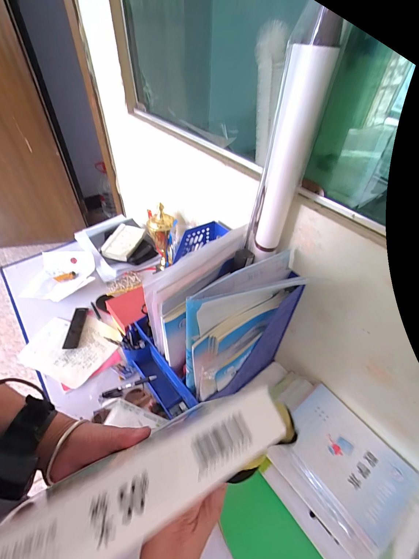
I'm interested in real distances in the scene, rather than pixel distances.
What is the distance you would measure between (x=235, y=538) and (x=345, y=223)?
1.822 feet

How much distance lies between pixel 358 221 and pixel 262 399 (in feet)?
1.107

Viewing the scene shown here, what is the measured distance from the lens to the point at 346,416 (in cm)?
52.0

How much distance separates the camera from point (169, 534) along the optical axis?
0.666 feet

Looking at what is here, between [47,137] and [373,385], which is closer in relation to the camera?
[373,385]

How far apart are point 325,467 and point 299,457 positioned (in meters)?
0.046

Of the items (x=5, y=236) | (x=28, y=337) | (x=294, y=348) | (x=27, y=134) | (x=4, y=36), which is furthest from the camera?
(x=5, y=236)

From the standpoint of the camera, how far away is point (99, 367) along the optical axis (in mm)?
645

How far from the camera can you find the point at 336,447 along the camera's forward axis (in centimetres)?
48.3

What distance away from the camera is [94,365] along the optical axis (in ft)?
2.138

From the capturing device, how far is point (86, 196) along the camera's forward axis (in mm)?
1989

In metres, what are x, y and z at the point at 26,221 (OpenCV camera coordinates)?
(-1.145, -0.364, 1.606)

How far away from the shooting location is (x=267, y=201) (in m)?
0.452

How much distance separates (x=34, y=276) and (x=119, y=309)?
1.277ft

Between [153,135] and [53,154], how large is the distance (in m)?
1.005

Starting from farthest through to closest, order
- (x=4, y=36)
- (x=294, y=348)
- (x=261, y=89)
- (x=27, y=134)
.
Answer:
(x=27, y=134) > (x=4, y=36) > (x=294, y=348) > (x=261, y=89)

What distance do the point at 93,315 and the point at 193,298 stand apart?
503mm

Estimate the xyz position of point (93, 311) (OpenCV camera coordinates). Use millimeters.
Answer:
(-346, 95, 766)

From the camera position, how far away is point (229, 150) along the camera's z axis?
54.6 centimetres

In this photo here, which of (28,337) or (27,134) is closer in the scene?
(28,337)

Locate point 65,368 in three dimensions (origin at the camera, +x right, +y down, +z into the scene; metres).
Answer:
(-0.361, 0.222, 0.644)

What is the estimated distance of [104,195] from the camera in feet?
6.059
